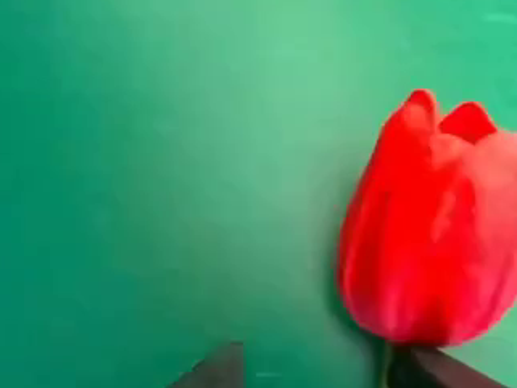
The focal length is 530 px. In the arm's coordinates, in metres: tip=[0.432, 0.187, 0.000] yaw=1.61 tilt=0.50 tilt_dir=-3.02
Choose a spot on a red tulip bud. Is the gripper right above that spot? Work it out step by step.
Red tulip bud: pixel (440, 226)
Where the gripper would land: (328, 358)
Error right in the image ~ 0.018 m
Error up in the image ~ 0.023 m
Image right, in the arm's axes = (cos(yaw), sin(yaw)) = (cos(1.61), sin(1.61)) = (-0.039, 0.999)
Image up, in the arm's axes = (-sin(yaw), cos(yaw)) = (-0.999, -0.039)
Move = error right * image right + error up * image up = 0.018 * (-0.039, 0.999) + 0.023 * (-0.999, -0.039) = (-0.024, 0.017) m
Target = tip + move = (0.432, 0.187) + (-0.024, 0.017) = (0.408, 0.204) m
Length of the move = sqrt((-0.024)**2 + 0.017**2) = 0.029 m
Lined up (within 0.02 m)? 0.029 >= 0.02, so no
